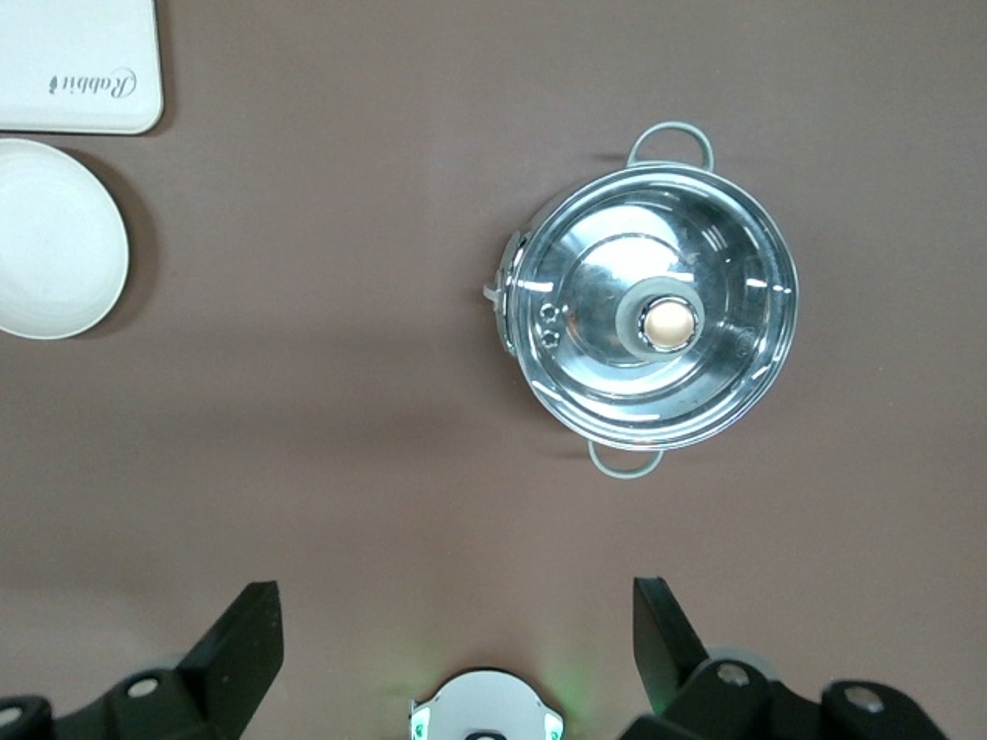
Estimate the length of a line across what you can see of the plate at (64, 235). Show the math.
Physical size ≈ 18.7 cm
Edge pixels: (64, 153), (64, 336)
Apparent size = 336 - 153 = 183 px
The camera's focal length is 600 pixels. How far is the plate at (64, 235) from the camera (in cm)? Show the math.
Distance = focal length × physical size / apparent size = 600 × 18.7 / 183 = 61.3 cm
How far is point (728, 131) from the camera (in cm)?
59.2
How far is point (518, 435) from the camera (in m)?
0.67
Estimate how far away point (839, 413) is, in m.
0.66
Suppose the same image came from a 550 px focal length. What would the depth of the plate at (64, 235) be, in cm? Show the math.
Distance = focal length × physical size / apparent size = 550 × 18.7 / 183 = 56.2 cm
